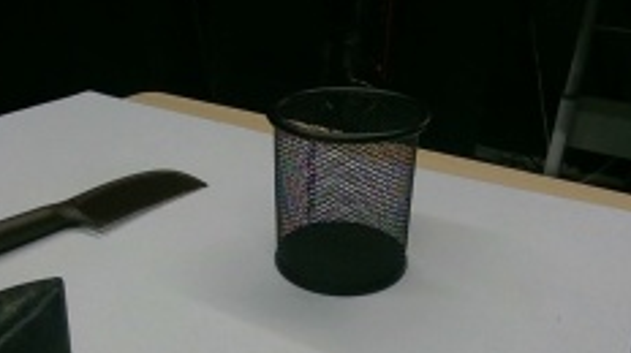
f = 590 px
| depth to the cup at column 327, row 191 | 12.3 inches |
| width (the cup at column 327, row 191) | 3.0 inches |
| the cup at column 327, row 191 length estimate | 4.9 inches |
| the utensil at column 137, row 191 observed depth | 18.0 inches |
